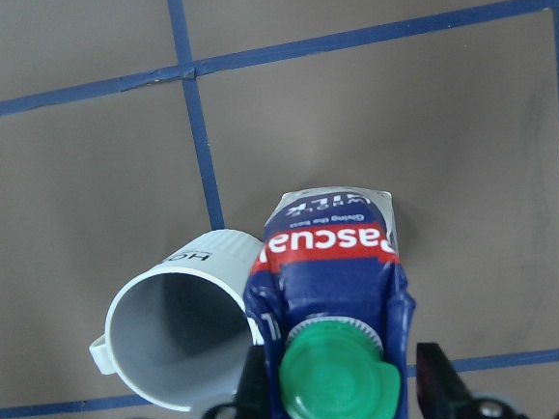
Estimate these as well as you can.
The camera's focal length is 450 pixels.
The approach-axis offset between the TCP and the cup near x=179, y=336 is 134 mm.
Aligning the TCP with the cup near x=179, y=336 requires a shift to the left.
